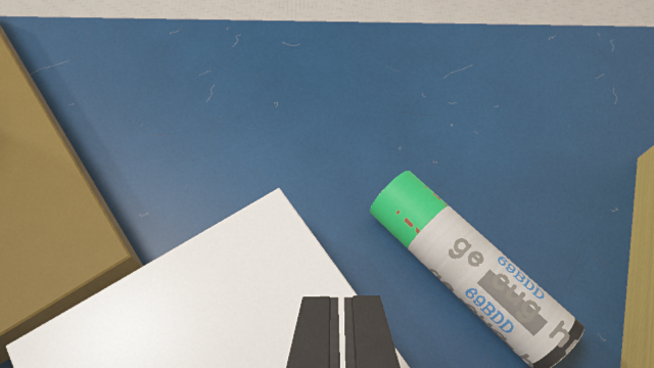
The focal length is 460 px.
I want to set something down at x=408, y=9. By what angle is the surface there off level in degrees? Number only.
0
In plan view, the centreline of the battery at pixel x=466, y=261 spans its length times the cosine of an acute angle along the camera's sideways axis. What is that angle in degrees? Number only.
47
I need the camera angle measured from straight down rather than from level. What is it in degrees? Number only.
28
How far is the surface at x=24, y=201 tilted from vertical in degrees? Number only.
90
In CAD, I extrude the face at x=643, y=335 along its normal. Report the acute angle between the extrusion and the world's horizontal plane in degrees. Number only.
0
